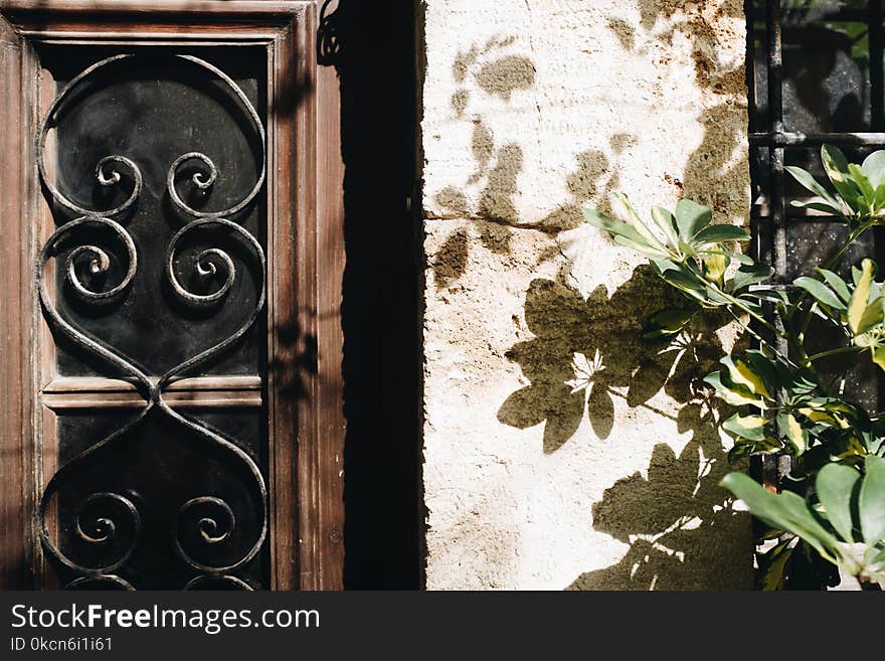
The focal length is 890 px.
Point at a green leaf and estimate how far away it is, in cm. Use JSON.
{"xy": [782, 512], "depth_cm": 77.8}
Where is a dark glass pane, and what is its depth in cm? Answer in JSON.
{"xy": [155, 139], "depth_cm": 116.4}
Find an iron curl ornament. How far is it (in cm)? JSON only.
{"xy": [96, 259], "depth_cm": 115.5}
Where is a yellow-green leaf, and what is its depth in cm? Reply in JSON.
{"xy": [860, 296], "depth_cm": 89.8}
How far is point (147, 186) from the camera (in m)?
1.162
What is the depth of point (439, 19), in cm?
105.5
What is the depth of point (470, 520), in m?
1.050
